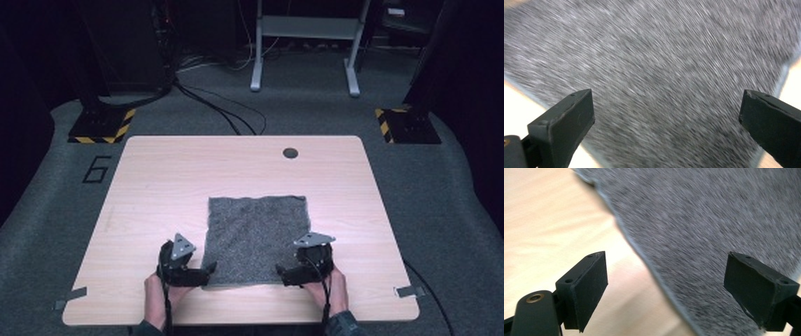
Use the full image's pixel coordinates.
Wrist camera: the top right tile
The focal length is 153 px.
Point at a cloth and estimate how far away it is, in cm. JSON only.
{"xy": [661, 70], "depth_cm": 13.9}
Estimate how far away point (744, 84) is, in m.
0.13
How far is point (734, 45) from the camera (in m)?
0.15
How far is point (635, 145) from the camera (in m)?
0.11
